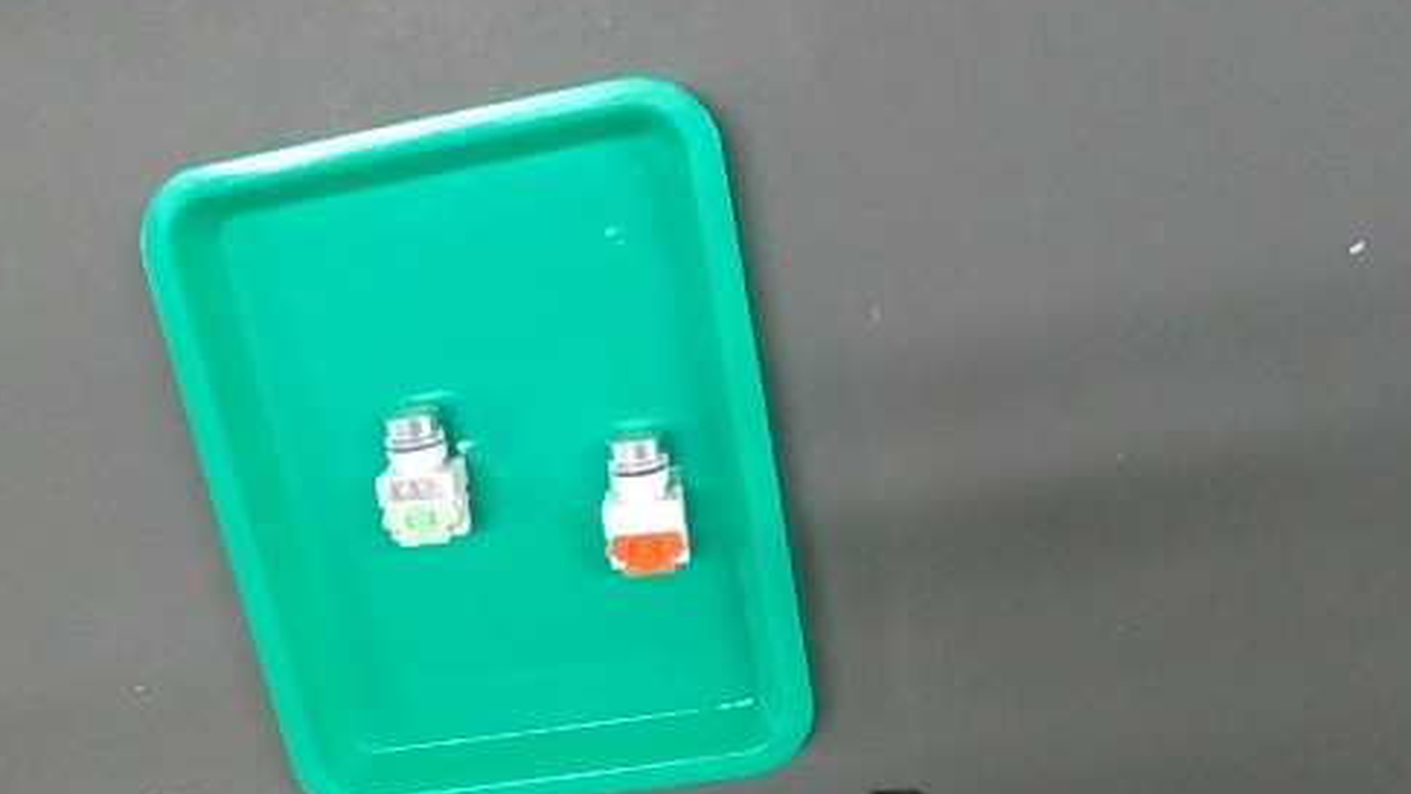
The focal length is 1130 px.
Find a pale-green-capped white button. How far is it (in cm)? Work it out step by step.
Location: (423, 484)
Edges: (423, 405), (423, 545)
Apparent size = 545 - 405 = 140 px
Physical size ≈ 6.5 cm
Distance = focal length * physical size / apparent size = 1130 * 6.5 / 140 = 52.5 cm
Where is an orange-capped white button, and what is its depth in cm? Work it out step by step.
Location: (641, 507)
Edges: (633, 434), (651, 573)
Apparent size = sqrt((651 - 633)^2 + (573 - 434)^2) = 140 px
Physical size ≈ 6.4 cm
Distance = focal length * physical size / apparent size = 1130 * 6.4 / 140 = 51.7 cm
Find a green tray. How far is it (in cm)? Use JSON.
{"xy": [522, 257], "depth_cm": 51.8}
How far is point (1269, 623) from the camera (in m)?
0.534
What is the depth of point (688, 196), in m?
0.489
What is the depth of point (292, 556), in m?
0.557
